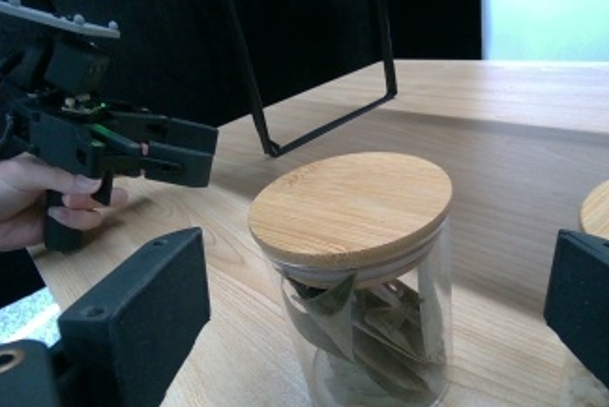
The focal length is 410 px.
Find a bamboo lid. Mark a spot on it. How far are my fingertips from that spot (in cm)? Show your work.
Where the fingertips would meet: at (372, 248), depth ≈ 11.2 cm
Bamboo lid: at (351, 211), depth ≈ 12.7 cm
Forward = object depth - fingertip depth = 12.7 - 11.2 = 1.5 cm
Right of the fingertips ≈ -0.5 cm
Down from the fingertips ≈ -1.1 cm
Distance = √(forward² + right² + down²) = √(1.5² + (-0.5)² + (-1.1)²) = 1.9 cm
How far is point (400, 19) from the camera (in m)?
1.518
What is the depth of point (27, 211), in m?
0.302
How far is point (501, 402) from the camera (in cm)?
15.4
